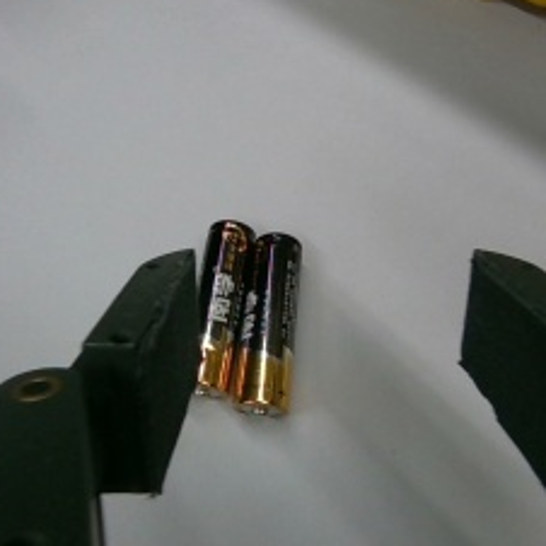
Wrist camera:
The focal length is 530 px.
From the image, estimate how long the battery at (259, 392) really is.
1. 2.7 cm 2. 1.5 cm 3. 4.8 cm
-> 3
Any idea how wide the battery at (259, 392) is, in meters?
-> 0.013 m
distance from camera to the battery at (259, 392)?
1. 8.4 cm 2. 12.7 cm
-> 2
